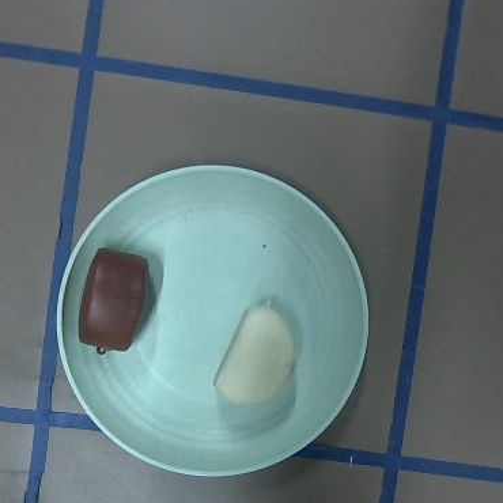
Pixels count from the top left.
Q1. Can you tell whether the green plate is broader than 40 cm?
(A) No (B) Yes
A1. A

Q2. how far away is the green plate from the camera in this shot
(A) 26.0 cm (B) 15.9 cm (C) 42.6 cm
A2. C

